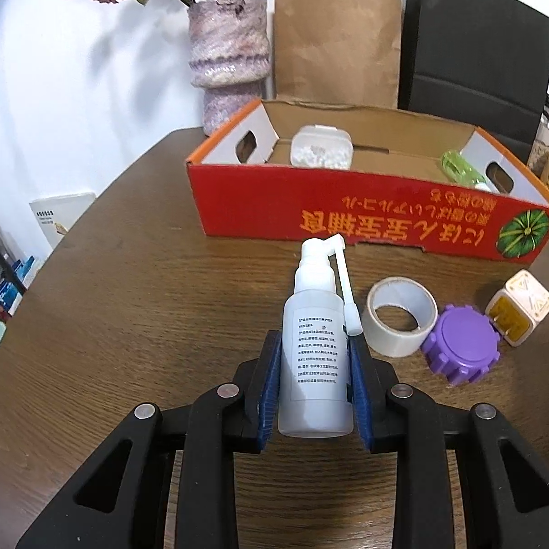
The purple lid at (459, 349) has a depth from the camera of 6 inches.
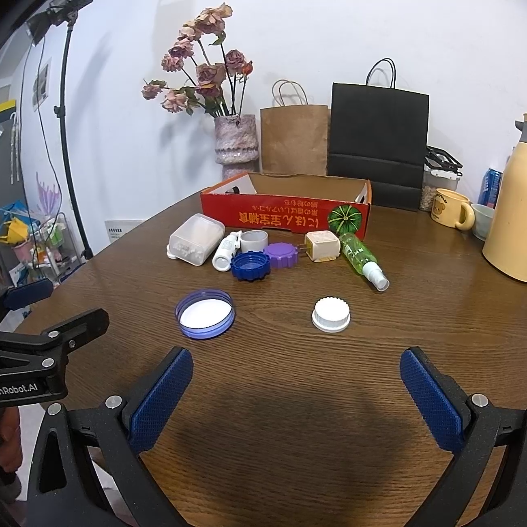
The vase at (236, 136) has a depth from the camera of 23 inches.
